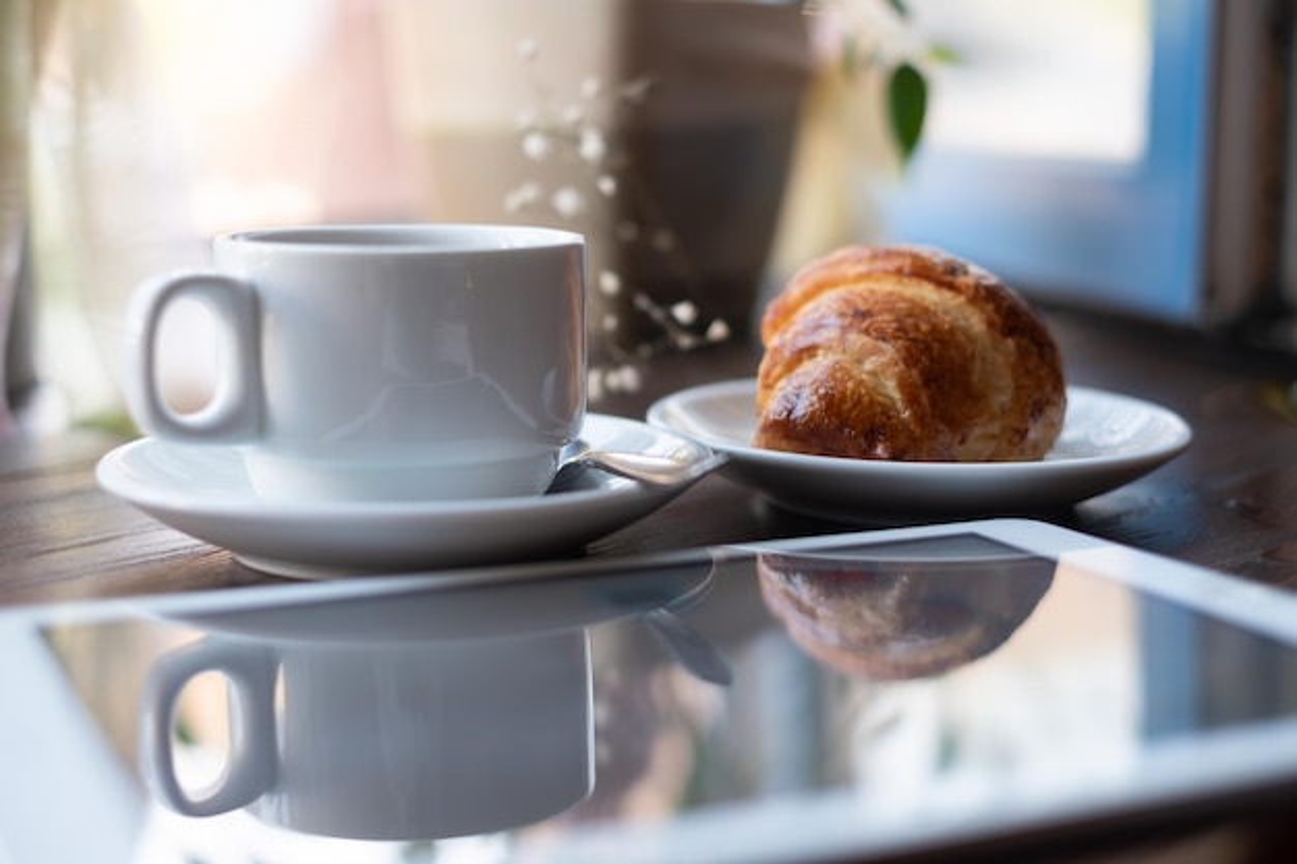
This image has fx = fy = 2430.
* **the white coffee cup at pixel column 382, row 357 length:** 4.1 inches
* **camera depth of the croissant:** 24.6 inches
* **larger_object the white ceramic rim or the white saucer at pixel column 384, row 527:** The white saucer
